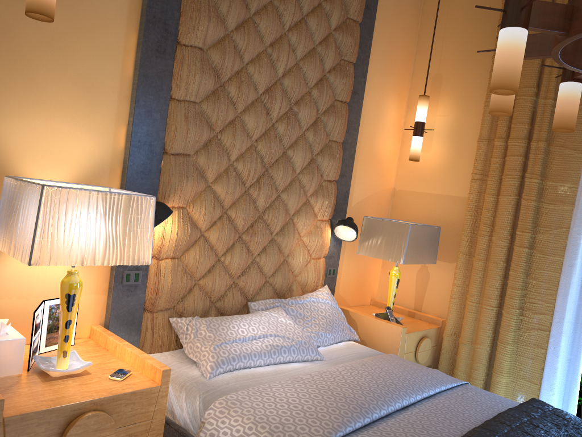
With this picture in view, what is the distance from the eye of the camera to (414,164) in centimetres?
438

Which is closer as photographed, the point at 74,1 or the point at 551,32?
the point at 551,32

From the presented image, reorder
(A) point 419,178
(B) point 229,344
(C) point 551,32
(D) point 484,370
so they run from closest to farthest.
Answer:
(C) point 551,32 → (B) point 229,344 → (D) point 484,370 → (A) point 419,178

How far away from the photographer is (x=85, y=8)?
2377 mm

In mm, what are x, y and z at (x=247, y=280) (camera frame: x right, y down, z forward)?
(-281, 331, 3262)

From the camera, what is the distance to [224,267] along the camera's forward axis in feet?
10.3

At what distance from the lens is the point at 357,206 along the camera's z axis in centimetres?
416

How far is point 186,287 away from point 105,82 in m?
1.18

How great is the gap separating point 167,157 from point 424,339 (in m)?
2.34

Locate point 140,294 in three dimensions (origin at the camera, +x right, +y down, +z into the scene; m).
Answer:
(-0.82, 0.36, 2.76)

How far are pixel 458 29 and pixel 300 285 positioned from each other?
2485 millimetres

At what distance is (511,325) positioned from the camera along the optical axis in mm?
3552

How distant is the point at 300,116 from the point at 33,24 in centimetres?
169

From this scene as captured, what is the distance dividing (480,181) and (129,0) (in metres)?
2.68

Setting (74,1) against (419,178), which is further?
(419,178)

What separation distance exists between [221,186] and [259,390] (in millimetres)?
1207

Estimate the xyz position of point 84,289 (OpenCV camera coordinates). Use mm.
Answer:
(-1056, 311, 2582)

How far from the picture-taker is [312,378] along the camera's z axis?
2.59 meters

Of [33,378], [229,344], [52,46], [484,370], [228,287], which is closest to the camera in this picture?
[33,378]

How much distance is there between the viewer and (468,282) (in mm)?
3858

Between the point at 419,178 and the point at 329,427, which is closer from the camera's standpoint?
the point at 329,427

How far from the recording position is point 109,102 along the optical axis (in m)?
2.53

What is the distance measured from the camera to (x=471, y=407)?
103 inches
